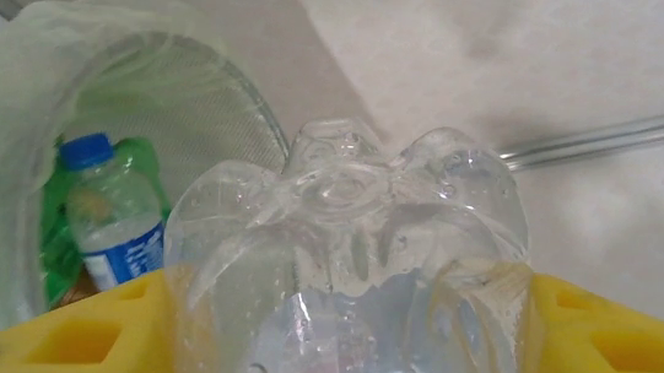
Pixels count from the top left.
(1) A crop window starts centred on the image; to bring it closer to the bottle @ 114,219, should it slide left or right?
(1) right
(2) left
Solution: 2
(2) Suppose two copies of the bottle @ 114,219 slid sideways at the same speed in opposite directions. Which way, right or left, is the one that exits the photo last going?
(1) right
(2) left
Solution: 1
(3) If y increases upward from the bottom of the image, is the y of the blue cap @ 81,153 minus the y of the bottle @ 114,219 positive or negative?
(1) negative
(2) positive
Solution: 2
